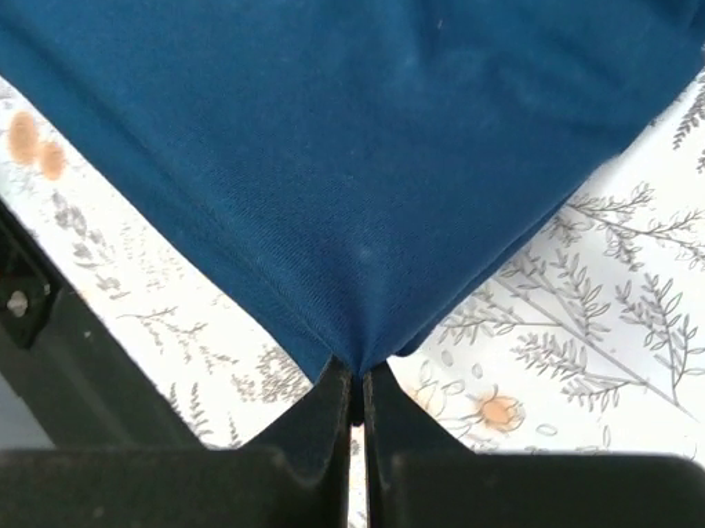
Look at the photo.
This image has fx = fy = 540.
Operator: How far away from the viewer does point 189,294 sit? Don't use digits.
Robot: thirty-four centimetres
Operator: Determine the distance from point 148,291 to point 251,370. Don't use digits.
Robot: ten centimetres
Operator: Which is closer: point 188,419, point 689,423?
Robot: point 689,423
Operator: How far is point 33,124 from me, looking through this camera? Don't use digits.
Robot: forty-one centimetres
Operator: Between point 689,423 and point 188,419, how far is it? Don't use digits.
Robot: twenty-eight centimetres
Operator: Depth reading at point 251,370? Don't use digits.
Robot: thirty-two centimetres
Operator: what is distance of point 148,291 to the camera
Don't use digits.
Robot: thirty-six centimetres
